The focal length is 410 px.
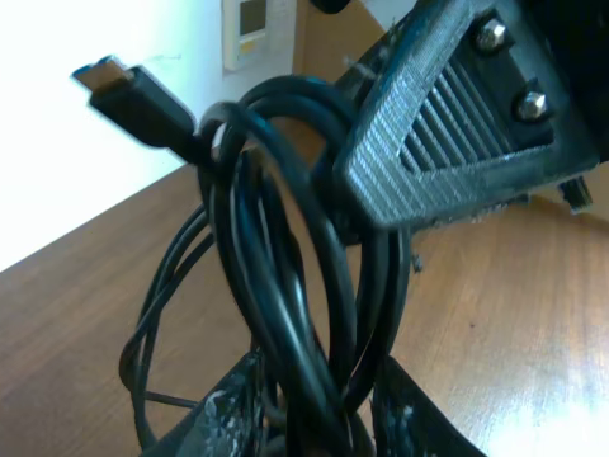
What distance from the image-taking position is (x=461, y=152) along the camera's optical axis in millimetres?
89

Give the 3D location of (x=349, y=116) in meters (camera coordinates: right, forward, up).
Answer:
(0.010, 0.087, 0.024)

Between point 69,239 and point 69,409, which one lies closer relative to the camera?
point 69,409

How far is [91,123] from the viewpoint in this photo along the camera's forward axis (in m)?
0.540

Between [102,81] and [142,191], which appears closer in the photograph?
[102,81]

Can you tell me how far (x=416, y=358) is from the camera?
46.8 centimetres

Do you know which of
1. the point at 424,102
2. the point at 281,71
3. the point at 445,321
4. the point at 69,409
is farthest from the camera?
the point at 281,71

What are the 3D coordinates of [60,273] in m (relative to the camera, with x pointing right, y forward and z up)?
(-0.296, 0.514, -0.055)

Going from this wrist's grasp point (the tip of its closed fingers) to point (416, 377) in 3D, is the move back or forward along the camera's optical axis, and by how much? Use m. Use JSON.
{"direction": "forward", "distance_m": 0.354}

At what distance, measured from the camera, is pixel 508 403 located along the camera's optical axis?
43.4 cm

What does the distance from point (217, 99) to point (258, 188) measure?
68.7cm

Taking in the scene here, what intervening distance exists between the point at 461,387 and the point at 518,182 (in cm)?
41.7

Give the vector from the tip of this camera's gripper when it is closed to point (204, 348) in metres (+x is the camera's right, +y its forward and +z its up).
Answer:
(-0.112, 0.358, -0.096)

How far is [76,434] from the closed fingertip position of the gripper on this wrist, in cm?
37.8

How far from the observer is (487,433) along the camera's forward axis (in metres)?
0.408

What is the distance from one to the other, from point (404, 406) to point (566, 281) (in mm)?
652

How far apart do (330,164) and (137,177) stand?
619 millimetres

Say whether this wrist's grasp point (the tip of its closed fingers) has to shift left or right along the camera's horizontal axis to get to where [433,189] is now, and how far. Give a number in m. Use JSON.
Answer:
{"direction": "right", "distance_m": 0.022}

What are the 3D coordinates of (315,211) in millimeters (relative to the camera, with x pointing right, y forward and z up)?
(2, 84, 3)

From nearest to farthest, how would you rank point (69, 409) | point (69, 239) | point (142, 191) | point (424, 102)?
point (424, 102), point (69, 409), point (69, 239), point (142, 191)

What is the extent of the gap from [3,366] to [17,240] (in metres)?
0.162

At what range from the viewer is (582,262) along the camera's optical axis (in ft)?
2.085

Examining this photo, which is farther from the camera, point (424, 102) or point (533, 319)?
point (533, 319)

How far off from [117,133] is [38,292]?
229mm

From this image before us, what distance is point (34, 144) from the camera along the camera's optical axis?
48.5cm

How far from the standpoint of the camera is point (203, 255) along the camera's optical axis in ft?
1.842

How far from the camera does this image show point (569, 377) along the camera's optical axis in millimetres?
467
